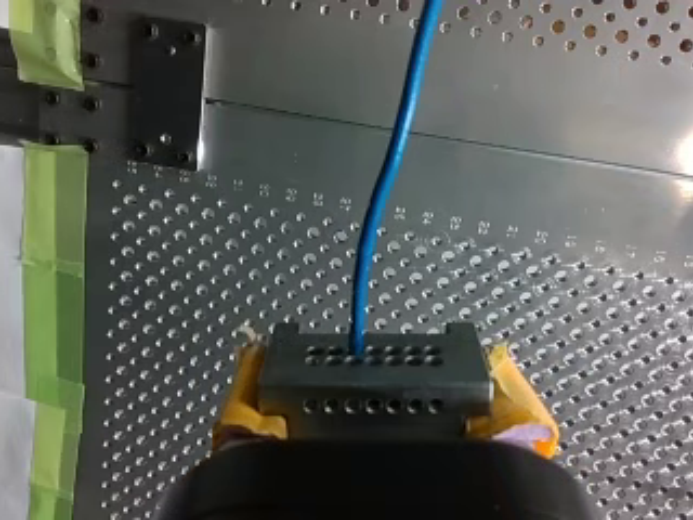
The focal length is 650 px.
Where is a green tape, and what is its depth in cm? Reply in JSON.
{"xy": [50, 37], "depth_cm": 45.7}
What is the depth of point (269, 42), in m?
0.442
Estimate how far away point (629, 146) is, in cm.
43.0
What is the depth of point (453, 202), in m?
0.456
